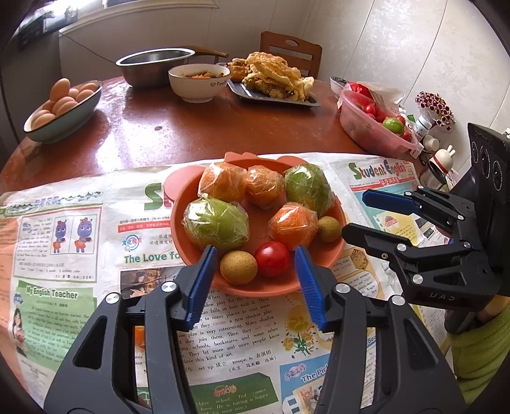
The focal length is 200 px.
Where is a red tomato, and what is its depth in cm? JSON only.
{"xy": [271, 255], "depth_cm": 14.2}
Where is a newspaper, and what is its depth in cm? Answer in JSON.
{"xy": [89, 245], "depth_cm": 12.9}
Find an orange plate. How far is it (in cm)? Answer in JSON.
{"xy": [181, 184], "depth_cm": 16.3}
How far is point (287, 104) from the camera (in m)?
0.376
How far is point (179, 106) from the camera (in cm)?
29.9
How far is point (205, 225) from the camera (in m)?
0.129
